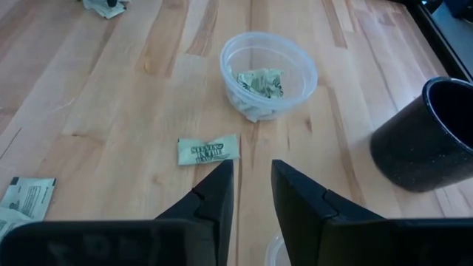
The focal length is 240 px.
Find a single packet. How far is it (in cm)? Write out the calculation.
Position in the image: (209, 150)
Opposite edges: (177, 152), (238, 148)
Size in the image = sqrt((238 - 177)^2 + (152 - 148)^2) = 61 px
Real size: about 6.2 cm
Distance = focal length * real size / size in the image = 240 * 6.2 / 61 = 24.4 cm
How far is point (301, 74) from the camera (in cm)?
27.6
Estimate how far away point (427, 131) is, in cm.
21.5
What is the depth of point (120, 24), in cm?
32.2
